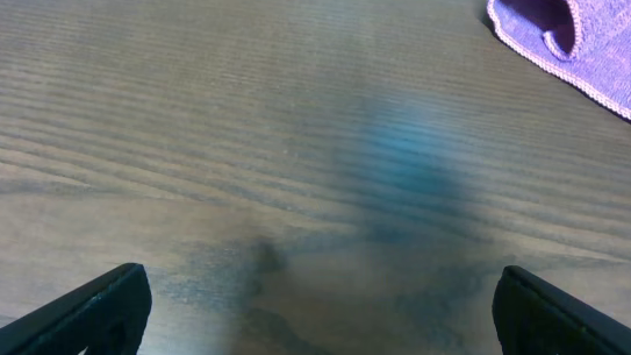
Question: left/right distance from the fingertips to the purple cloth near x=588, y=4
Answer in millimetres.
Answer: Right 156 millimetres

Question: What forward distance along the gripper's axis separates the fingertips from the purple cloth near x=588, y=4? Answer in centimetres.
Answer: 16.1 centimetres

